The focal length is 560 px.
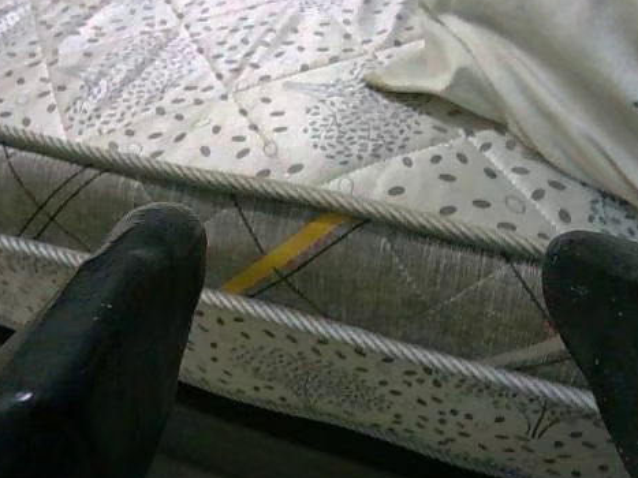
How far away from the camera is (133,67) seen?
0.369 metres

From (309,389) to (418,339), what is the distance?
110mm

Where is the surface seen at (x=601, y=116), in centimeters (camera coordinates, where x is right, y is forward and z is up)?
(12.4, 23.5, 5.4)

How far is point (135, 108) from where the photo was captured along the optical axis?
1.112ft

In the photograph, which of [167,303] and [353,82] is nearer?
[167,303]

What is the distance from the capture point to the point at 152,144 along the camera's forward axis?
1.039ft

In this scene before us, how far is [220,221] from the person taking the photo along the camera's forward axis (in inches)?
11.62

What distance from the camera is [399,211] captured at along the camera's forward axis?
266mm

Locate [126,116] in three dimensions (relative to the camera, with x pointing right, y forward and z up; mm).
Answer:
(-116, 335, 74)

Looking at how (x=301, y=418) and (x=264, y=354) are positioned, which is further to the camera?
(x=301, y=418)

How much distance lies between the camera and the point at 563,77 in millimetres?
246

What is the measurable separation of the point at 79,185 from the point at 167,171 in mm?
57

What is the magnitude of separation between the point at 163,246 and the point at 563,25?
0.219 meters

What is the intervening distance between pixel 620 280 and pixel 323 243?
20.7cm

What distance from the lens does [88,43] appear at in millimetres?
395

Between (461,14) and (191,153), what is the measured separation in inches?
6.67

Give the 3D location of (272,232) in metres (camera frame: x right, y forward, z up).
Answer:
(-0.024, 0.288, 0.003)

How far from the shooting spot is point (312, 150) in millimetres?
300

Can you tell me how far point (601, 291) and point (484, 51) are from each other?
0.788 feet

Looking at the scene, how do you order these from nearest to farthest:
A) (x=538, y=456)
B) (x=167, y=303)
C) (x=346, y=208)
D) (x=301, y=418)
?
(x=167, y=303), (x=346, y=208), (x=538, y=456), (x=301, y=418)

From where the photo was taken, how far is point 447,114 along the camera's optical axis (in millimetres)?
318

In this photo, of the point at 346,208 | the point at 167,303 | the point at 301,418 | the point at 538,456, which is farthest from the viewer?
the point at 301,418
